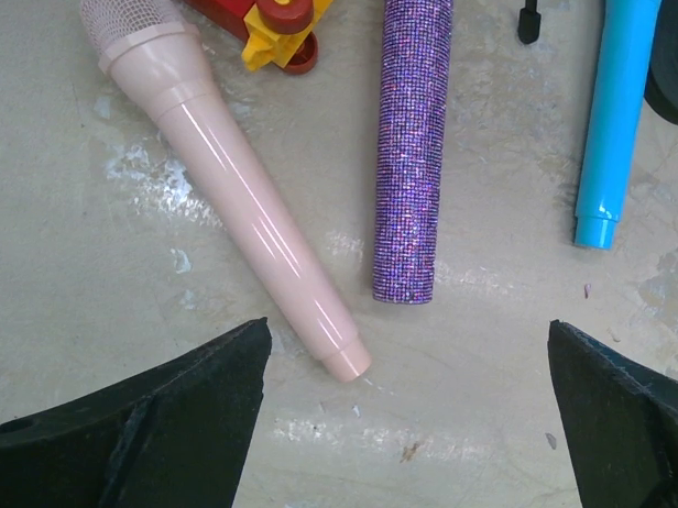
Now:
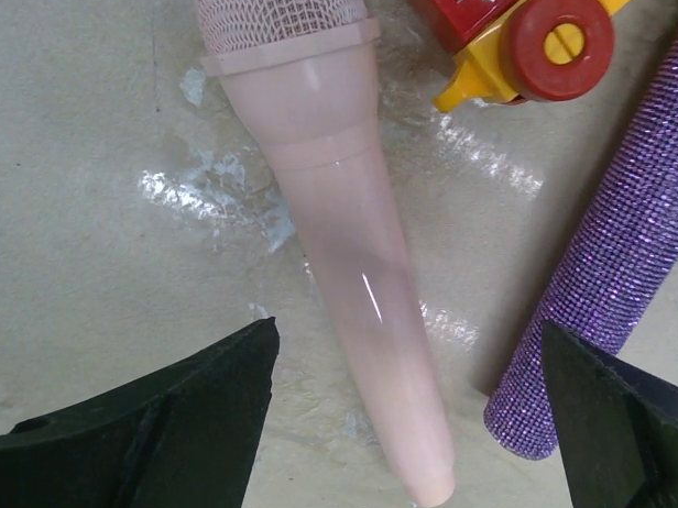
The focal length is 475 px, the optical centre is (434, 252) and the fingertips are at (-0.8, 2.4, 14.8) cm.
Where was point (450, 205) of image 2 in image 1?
[293, 147]
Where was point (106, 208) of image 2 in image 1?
[56, 198]
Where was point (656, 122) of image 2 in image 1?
[391, 52]
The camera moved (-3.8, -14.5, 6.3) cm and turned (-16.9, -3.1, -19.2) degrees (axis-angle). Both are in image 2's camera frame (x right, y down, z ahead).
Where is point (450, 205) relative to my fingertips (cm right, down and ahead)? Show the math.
In image 1: (293, 147)
Lens distortion: small
Without the rotation = (293, 147) rotated by (16.9, 3.1, 19.2) degrees = (376, -54)
Parallax in y = -54 − 205 = -259 px
Pixels from centre = -54 − 252 = -306 px
Depth = (focal length × move down − pixels from centre × move ahead) / parallax = (475 × (-14.5) − (-306) × 6.3) / (-259) = (-6887.5 − (-1927.8)) / (-259) = -4959.7 / (-259) = 19.1 cm
Right of the camera = (x − centre x) × depth / focal length = (450 − 434) × 19.1 / 475 = 0.6 cm
Down from the camera = (y − centre y) × depth / focal length = (205 − 252) × 19.1 / 475 = -1.9 cm
From the fingertips = (right, down, depth) − fingertips = (0.6, -1.9, 19.1) − (-0.8, 2.4, 14.8) = (1.4, -4.3, 4.3) cm
Between the fingers? no
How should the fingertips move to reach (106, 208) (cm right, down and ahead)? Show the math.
In image 1: (56, 198)
Lens distortion: small
Without the rotation = (56, 198) rotated by (16.9, 3.1, 19.2) degrees = (119, -78)
Parallax in y = -78 − 208 = -286 px
Pixels from centre = -78 − 252 = -330 px
Depth = (focal length × move down − pixels from centre × move ahead) / parallax = (475 × (-14.5) − (-330) × 6.3) / (-286) = (-6887.5 − (-2079)) / (-286) = -4808.5 / (-286) = 16.8 cm
Right of the camera ≈ -11.8 cm
Down from the camera ≈ -1.6 cm
From the fingertips = (right, down, depth) − fingertips = (-11.8, -1.6, 16.8) − (-0.8, 2.4, 14.8) = (-11.0, -4.0, 2.0) cm
Between the fingers? no
